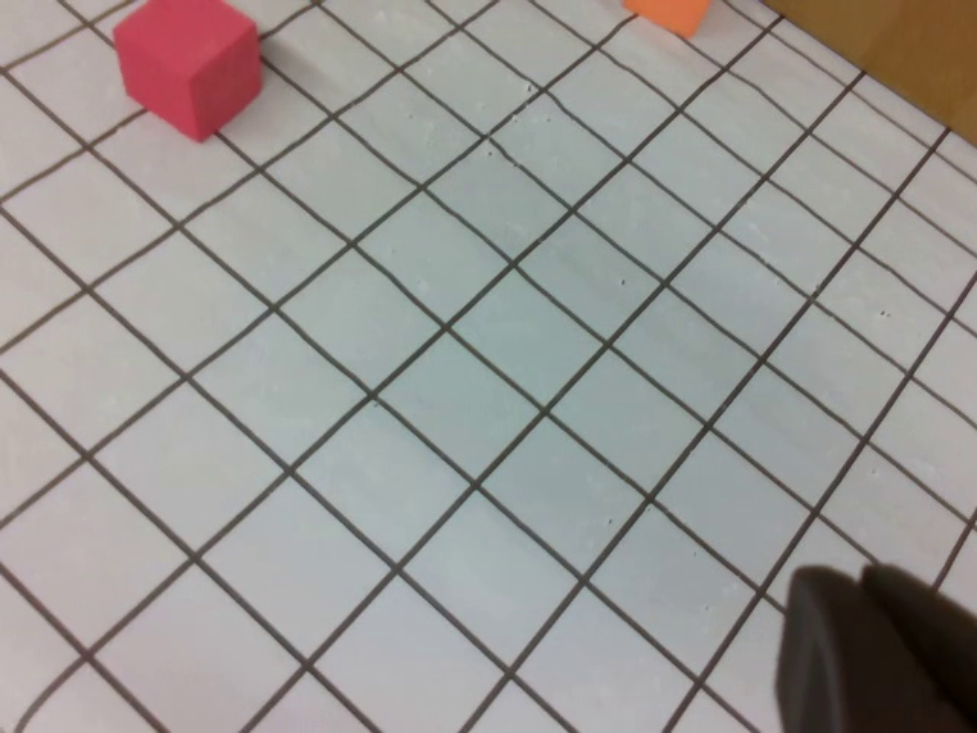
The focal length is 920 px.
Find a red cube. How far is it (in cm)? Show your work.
Pixel: (188, 63)
Opposite edges: (121, 71), (261, 71)
Apparent size = 261 - 121 = 140 px
Real size ≈ 5.0 cm
Distance = focal length · real size / apparent size = 920 · 5.0 / 140 = 32.9 cm
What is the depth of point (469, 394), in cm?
33.3
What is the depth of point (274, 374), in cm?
32.2
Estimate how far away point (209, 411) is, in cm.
31.1
